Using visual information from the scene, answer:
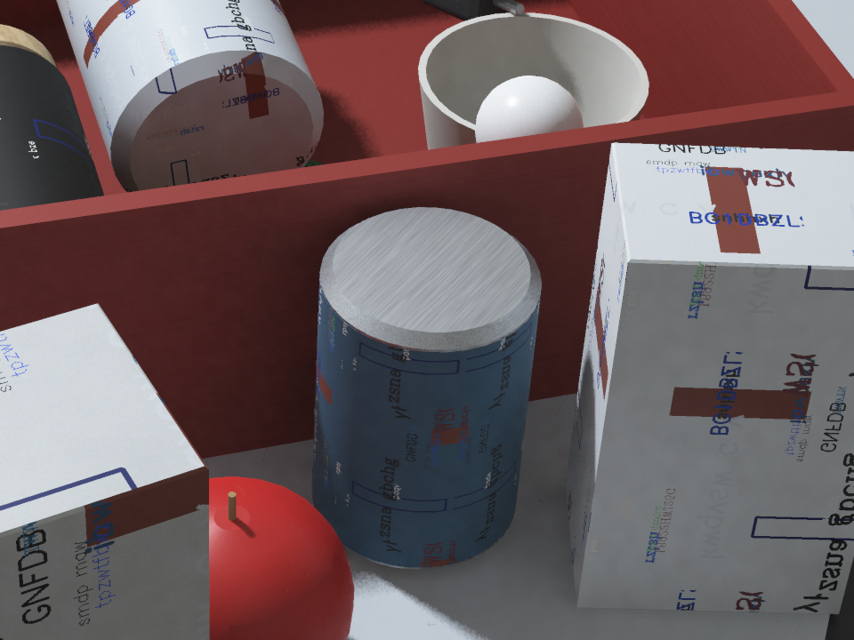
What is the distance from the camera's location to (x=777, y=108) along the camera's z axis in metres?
0.828

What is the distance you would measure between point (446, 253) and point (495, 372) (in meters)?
0.045

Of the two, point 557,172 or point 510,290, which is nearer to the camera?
point 510,290

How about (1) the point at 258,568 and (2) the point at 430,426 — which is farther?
(2) the point at 430,426

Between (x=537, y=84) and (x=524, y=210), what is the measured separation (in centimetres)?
4.8

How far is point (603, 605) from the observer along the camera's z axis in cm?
79.8

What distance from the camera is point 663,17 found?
3.231ft

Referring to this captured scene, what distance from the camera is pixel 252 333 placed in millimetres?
813

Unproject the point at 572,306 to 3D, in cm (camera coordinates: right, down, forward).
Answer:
(5.4, -0.5, 85.4)

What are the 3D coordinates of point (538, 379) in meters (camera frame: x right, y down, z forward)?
(0.042, 0.022, 0.873)

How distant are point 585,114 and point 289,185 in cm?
19.9

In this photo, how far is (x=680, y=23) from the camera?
3.174 feet

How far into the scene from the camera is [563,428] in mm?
869

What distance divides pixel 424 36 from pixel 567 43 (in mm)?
148

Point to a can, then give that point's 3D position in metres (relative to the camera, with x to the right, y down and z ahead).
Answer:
[422, 385], at (-0.001, 0.021, 0.747)

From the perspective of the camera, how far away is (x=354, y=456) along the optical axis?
778 millimetres

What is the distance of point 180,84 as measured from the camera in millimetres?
844

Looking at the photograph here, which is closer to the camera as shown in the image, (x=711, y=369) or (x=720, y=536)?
(x=711, y=369)
